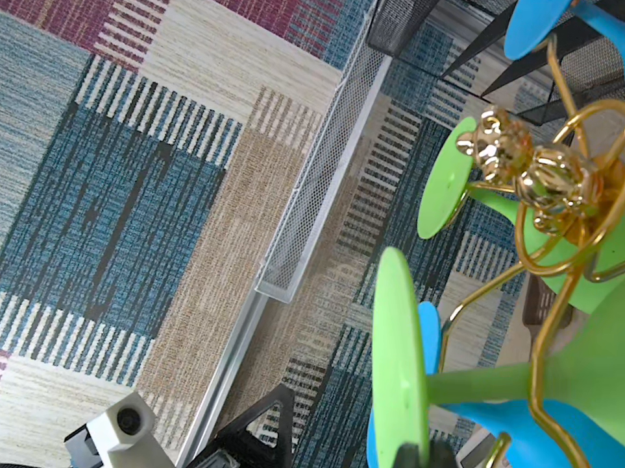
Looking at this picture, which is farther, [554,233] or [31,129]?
[31,129]

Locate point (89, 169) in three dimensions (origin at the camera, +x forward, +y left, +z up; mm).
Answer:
(710, 295, 86)

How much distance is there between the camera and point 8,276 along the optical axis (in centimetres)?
71.3

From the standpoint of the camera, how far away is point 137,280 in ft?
2.364

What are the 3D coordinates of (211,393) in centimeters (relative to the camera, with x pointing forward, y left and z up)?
(72.2, 13.8, -22.2)

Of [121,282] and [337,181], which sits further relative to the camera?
[121,282]

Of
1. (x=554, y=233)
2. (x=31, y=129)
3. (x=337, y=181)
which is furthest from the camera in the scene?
(x=31, y=129)

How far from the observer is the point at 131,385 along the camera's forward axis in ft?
2.385

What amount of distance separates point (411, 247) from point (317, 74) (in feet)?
1.005

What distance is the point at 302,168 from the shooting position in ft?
2.371

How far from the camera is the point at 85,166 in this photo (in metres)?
0.710

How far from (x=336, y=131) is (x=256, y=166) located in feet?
0.436

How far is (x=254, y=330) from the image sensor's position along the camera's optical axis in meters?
0.710

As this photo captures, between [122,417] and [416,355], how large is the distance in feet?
1.102

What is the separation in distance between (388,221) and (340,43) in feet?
0.925

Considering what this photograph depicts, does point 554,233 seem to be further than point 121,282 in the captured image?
No

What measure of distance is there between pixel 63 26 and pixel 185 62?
155 millimetres

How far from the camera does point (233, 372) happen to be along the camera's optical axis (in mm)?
718

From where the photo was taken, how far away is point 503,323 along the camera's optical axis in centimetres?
74.5

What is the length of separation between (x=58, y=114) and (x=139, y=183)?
0.130 metres

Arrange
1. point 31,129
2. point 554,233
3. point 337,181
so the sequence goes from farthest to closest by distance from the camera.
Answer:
point 31,129 > point 337,181 > point 554,233

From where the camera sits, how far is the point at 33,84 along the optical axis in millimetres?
703

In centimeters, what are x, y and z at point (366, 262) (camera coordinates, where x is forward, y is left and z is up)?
(73.3, -9.6, -4.4)
